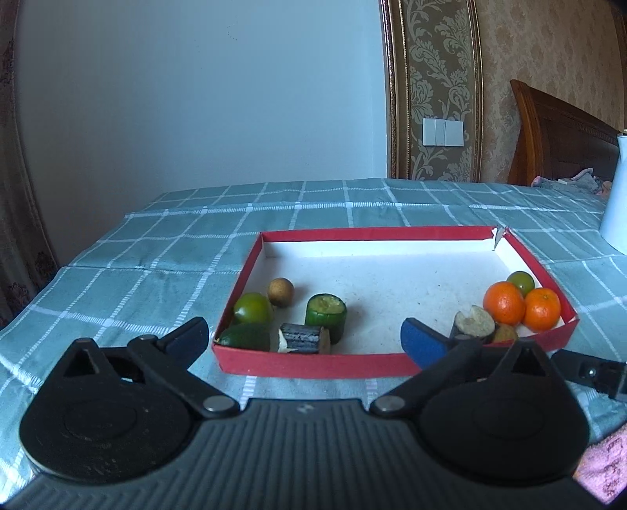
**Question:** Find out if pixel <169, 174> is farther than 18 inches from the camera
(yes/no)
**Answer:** yes

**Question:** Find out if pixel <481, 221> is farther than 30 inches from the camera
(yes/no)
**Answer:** no

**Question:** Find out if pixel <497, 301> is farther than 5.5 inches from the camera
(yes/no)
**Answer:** yes

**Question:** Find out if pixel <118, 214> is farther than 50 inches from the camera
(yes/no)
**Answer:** no

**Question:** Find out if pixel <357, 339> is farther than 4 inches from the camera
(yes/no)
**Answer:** yes

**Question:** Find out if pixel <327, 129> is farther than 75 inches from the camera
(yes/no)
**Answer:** no

